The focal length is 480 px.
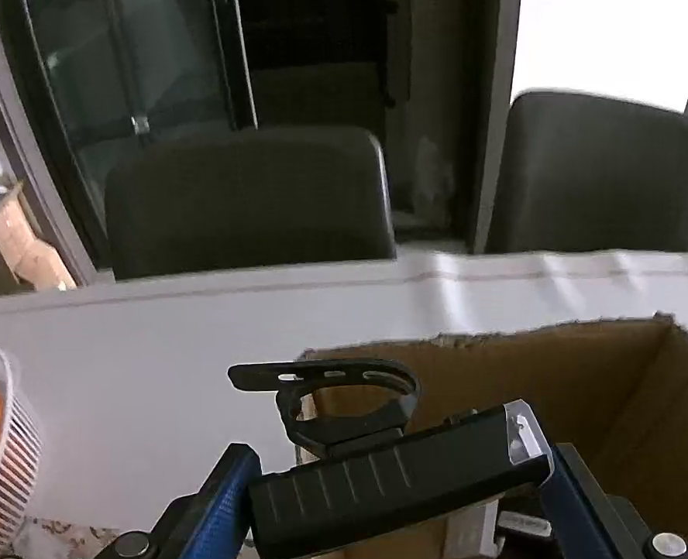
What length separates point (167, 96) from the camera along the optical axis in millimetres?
1322

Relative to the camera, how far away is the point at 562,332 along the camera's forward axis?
0.244 m

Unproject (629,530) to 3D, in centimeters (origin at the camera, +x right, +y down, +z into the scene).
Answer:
(5.2, 4.5, 6.7)

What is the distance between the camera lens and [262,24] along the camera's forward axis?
1491 millimetres

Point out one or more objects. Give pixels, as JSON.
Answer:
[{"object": "ring mount", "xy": [397, 484]}]

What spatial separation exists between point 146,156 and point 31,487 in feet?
1.307

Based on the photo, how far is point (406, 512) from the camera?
0.092 meters

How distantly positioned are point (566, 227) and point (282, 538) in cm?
68.3

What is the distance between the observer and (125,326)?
19.47 inches

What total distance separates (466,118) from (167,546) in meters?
1.581

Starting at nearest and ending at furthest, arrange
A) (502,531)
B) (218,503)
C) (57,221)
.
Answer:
(218,503) → (502,531) → (57,221)

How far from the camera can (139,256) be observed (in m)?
0.584

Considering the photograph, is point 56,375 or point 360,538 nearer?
point 360,538

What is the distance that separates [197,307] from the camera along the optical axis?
0.502m

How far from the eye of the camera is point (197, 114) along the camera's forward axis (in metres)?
1.374

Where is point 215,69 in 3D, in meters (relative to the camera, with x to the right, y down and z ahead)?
(-0.387, -0.617, 1.265)

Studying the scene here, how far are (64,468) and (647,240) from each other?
83.1cm

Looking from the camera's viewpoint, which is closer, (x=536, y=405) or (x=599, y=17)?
(x=536, y=405)
